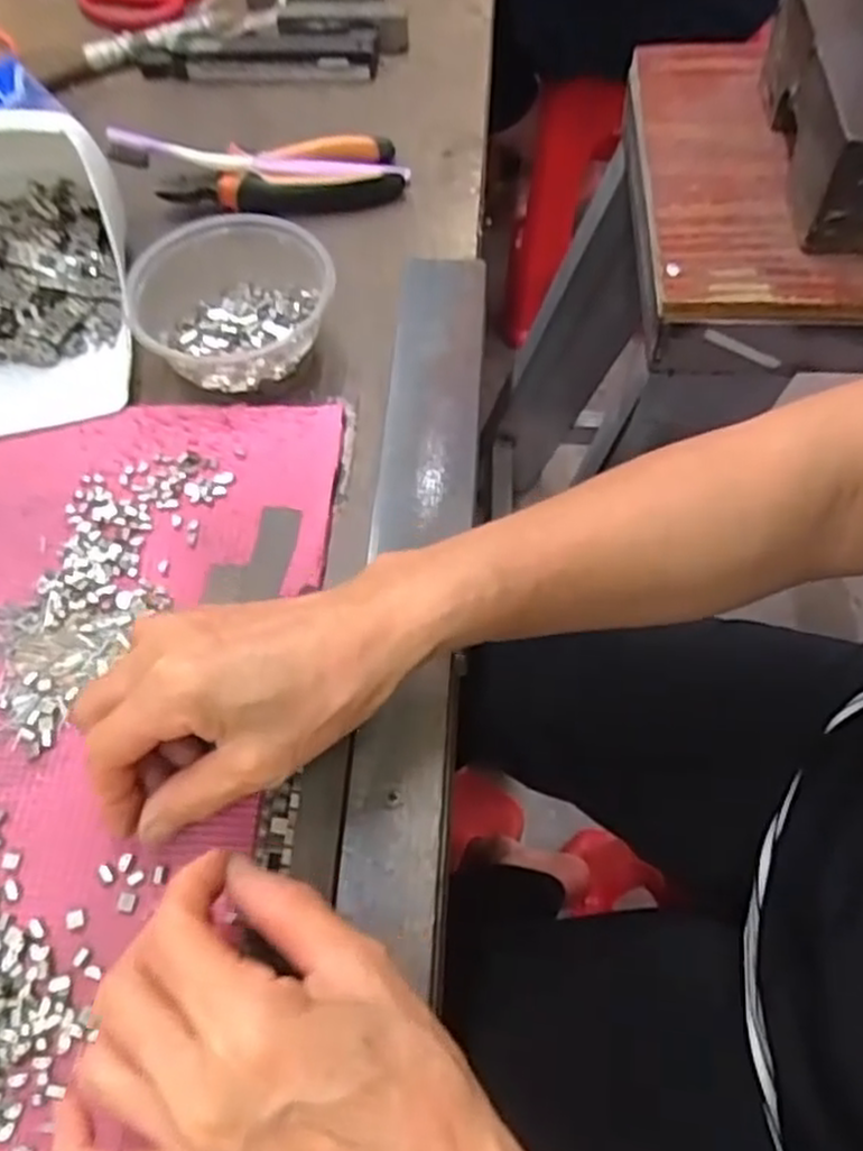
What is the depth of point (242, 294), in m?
0.426
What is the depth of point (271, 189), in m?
0.520
